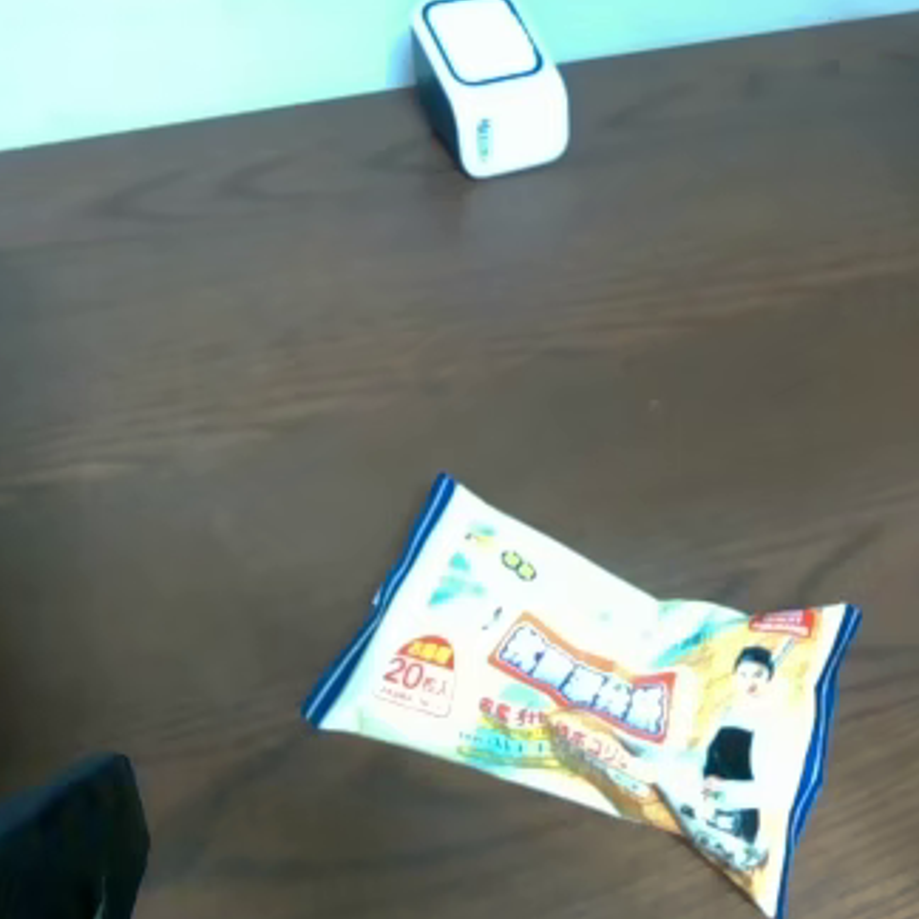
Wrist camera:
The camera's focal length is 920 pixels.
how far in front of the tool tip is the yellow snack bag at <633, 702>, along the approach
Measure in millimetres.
257 mm from the fingertips.
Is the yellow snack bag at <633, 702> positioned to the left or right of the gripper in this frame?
My answer: right.
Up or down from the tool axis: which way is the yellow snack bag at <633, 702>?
You'd move down.
